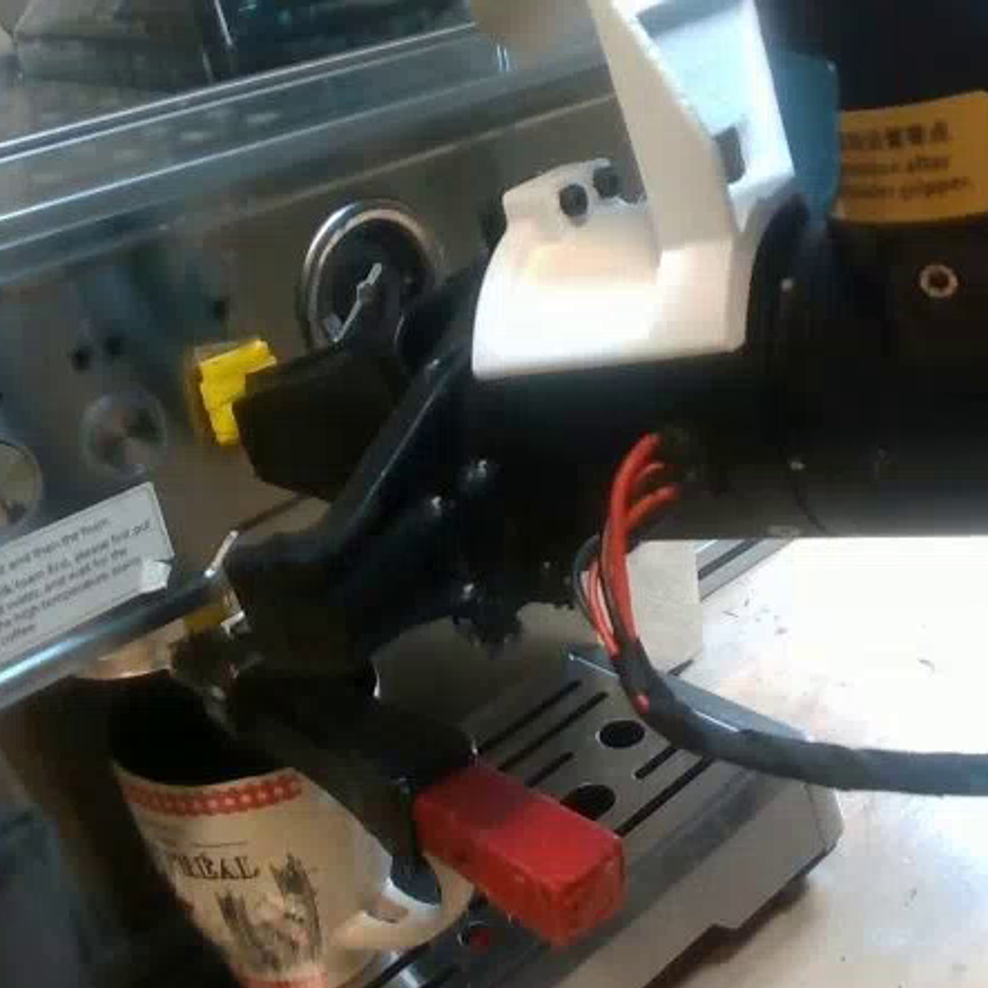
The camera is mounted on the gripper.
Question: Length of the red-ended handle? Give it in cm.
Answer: Best guess, 5.1 centimetres.

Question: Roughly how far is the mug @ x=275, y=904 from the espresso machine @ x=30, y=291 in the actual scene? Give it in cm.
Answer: Close to 20.7 centimetres.

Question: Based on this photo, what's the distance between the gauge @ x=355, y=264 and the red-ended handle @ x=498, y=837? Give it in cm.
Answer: I get 14.3 centimetres.

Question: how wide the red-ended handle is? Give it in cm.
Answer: It measures about 2.6 centimetres.

